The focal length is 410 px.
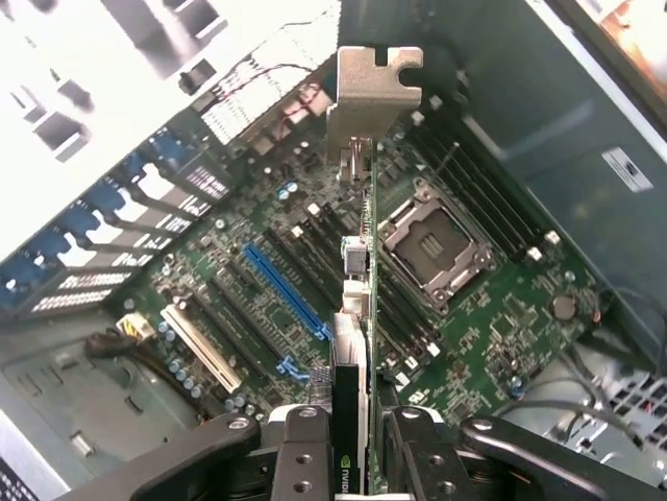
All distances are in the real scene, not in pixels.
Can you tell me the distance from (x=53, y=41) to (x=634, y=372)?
588 millimetres

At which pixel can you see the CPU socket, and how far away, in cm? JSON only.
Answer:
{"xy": [434, 241], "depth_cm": 34.5}

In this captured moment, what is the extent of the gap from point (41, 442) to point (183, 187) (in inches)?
6.10

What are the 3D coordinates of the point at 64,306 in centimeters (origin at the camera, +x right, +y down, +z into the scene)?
(-18.2, 3.5, 27.6)

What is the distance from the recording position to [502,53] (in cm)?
25.3

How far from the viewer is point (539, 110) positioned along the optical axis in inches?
10.49

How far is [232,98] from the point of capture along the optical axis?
0.832 ft

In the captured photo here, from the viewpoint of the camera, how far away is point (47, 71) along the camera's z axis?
330mm

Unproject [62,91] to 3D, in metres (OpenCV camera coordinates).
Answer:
(-0.224, -0.136, 0.336)

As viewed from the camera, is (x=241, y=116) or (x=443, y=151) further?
(x=443, y=151)

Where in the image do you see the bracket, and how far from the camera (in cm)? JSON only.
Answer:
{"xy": [374, 99], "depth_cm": 11.5}

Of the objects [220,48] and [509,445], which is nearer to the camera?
[509,445]

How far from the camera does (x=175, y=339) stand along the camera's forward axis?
13.25 inches

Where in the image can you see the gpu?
(360, 312)

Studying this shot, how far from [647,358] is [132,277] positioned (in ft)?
1.464

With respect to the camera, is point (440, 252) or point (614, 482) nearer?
point (614, 482)

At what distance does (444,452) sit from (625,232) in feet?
0.888

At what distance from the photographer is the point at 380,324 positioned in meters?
0.339

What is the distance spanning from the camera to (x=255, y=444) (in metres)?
0.096

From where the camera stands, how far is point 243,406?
33.6cm
